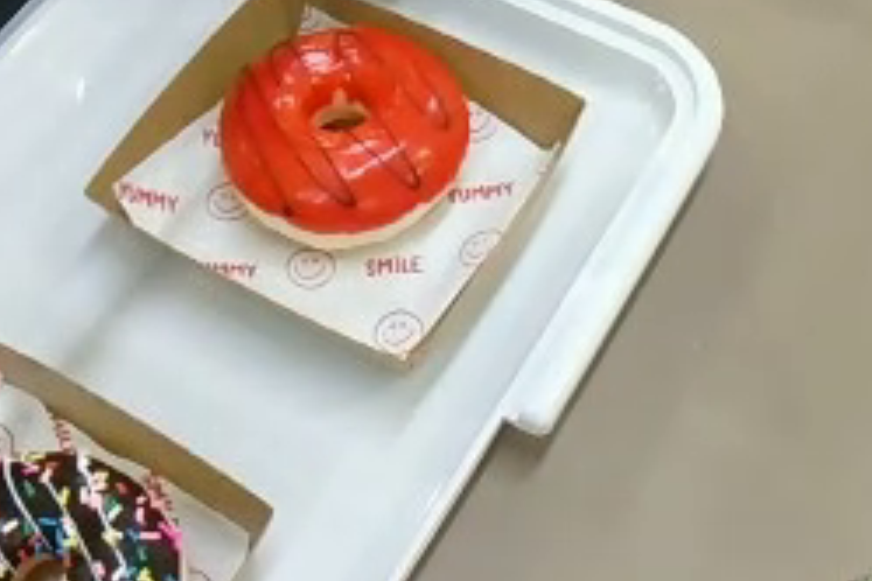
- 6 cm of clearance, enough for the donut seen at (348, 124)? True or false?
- false
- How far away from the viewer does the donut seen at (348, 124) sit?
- 47.2 cm
